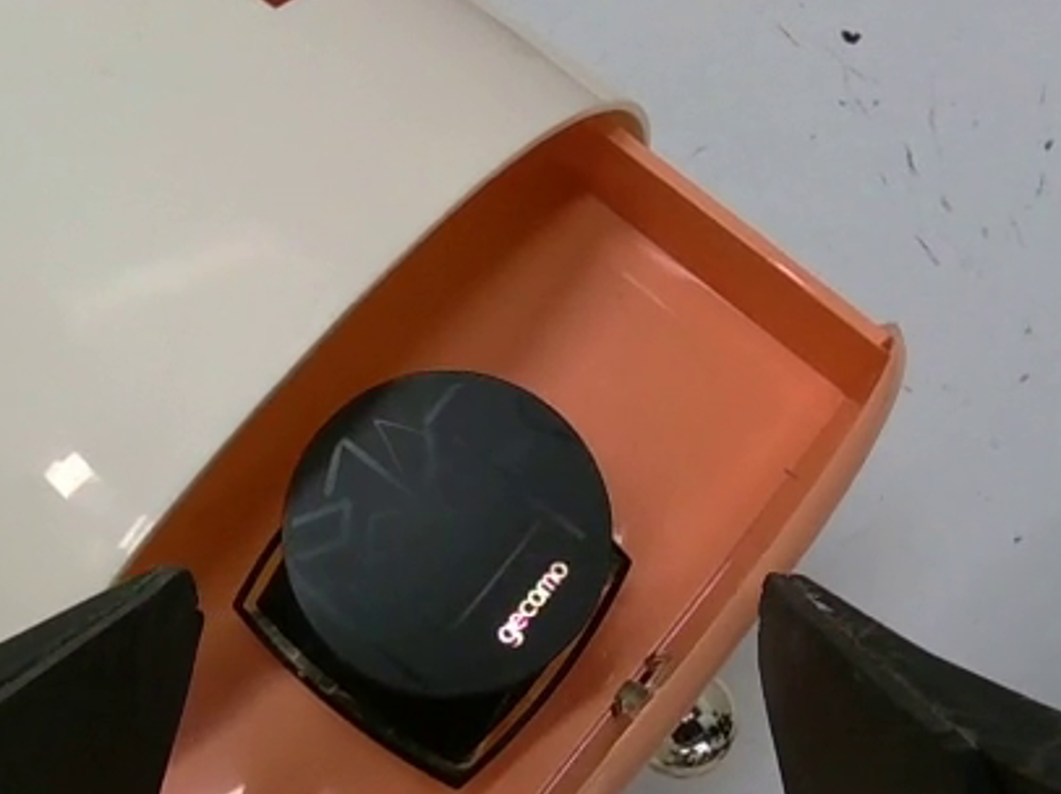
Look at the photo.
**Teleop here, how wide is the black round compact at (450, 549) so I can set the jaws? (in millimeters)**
61mm.

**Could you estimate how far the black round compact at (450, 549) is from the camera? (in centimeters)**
19cm.

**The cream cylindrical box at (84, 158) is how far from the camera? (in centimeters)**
17cm.

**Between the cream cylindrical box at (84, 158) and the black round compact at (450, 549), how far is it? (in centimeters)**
9cm.

